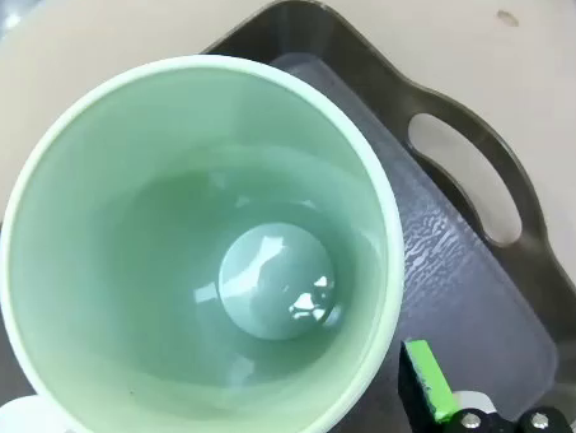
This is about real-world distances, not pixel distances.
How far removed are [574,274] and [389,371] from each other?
13.4 cm

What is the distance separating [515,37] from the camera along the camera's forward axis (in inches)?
10.65

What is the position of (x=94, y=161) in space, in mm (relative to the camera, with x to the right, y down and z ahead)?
(-45, -13, 102)

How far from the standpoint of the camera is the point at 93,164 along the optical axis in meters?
0.102

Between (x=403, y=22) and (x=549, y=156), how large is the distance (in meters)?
0.125

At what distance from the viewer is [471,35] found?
10.57 inches

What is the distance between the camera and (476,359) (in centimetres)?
23.3

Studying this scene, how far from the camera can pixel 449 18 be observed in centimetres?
27.0

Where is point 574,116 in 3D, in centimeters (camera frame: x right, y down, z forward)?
(19.4, -6.4, 26.5)

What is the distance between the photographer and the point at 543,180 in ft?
0.843

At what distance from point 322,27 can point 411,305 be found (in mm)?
162

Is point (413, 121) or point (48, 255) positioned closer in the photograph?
point (48, 255)

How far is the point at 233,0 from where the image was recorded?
264 millimetres

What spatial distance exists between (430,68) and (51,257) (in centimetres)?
24.0

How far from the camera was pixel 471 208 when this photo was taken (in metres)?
0.244

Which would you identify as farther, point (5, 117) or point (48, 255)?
point (5, 117)
